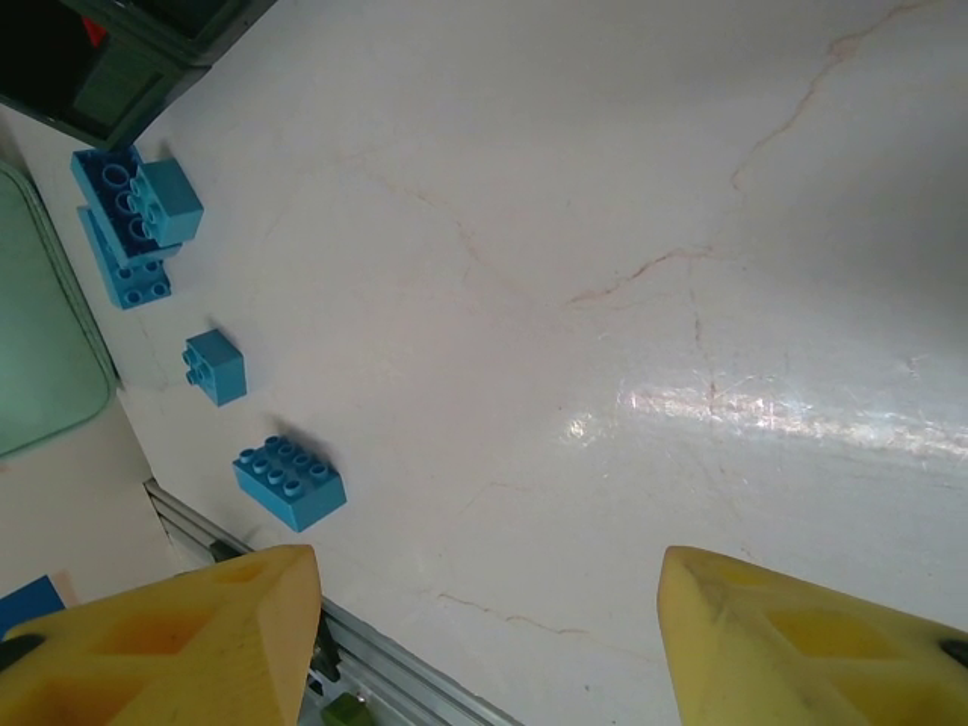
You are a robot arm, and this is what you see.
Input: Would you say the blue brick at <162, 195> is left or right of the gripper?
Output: Left, no doubt.
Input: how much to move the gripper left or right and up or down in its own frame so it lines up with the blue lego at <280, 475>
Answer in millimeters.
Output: You'd move 110 millimeters to the left and 123 millimeters down.
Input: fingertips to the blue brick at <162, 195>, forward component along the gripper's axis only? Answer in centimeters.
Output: Estimated 23.3 centimeters.
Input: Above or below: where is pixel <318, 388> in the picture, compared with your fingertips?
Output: In the picture, pixel <318, 388> is above the fingertips.
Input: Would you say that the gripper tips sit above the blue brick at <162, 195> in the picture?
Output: No.
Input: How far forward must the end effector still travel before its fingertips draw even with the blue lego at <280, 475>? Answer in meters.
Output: About 0.186 meters along the axis.
